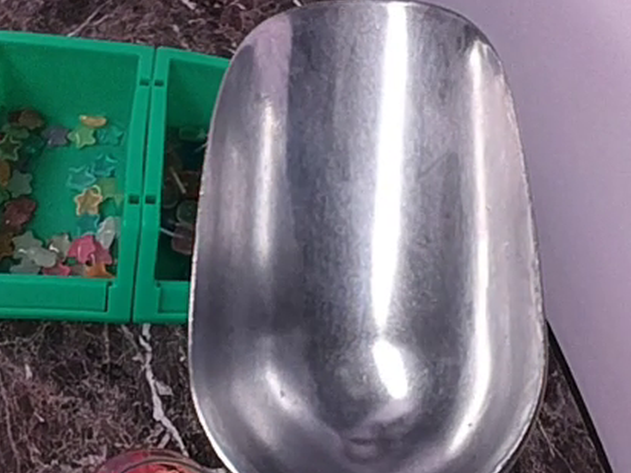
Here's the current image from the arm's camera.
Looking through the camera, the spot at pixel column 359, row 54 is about 11.4 centimetres away.
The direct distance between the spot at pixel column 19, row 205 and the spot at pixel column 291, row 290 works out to 29.9 centimetres.
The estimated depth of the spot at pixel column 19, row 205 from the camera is 32.6 centimetres.
